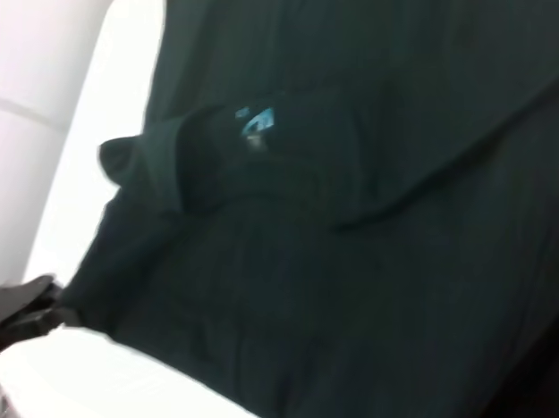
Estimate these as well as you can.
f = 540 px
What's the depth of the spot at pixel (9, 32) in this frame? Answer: The camera is 31.3 inches from the spot at pixel (9, 32).
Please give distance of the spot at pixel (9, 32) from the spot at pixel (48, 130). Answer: About 5.8 inches, straight-line.
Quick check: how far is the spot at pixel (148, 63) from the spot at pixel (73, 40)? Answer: Straight line: 11.9 inches.
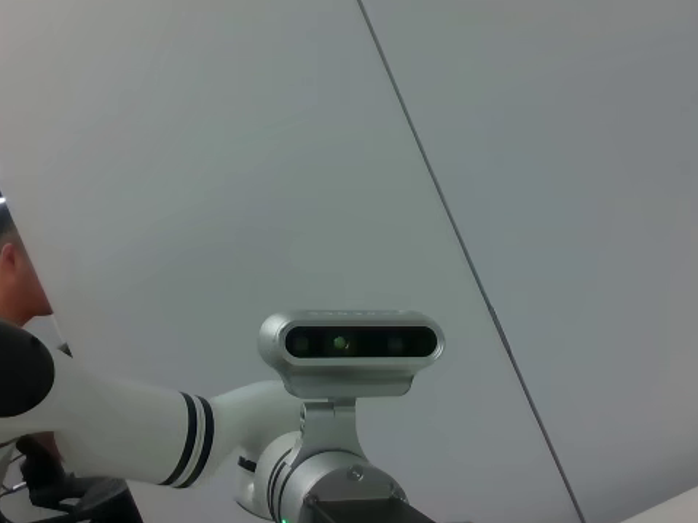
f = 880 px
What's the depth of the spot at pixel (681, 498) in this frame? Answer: The camera is 31.9 inches from the spot at pixel (681, 498).
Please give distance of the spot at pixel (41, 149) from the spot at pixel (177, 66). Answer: About 5.8 inches, straight-line.
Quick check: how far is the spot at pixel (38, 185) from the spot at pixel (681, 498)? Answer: Straight line: 25.8 inches.
